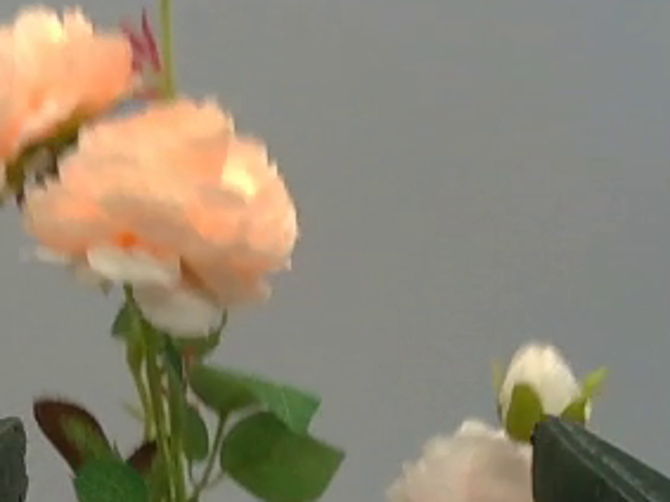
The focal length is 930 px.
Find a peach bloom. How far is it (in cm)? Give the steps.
Location: (166, 202)
Edges: (81, 139), (264, 296)
Span in the image = √((264 - 81)² + (296 - 139)²) = 241 px
Real span ≈ 6.8 cm
Distance = focal length · real span / span in the image = 930 · 6.8 / 241 = 26.2 cm
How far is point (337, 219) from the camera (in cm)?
59.3
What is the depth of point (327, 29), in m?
0.551
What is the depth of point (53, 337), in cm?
65.5
